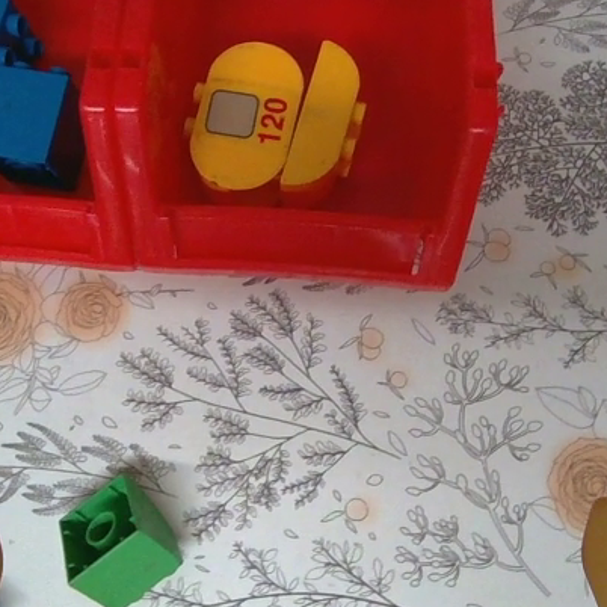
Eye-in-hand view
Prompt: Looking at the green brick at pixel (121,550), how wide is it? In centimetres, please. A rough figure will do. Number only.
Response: 4

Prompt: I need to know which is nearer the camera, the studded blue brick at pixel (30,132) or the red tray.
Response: red tray

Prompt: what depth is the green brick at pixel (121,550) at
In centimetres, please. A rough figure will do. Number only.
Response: 21

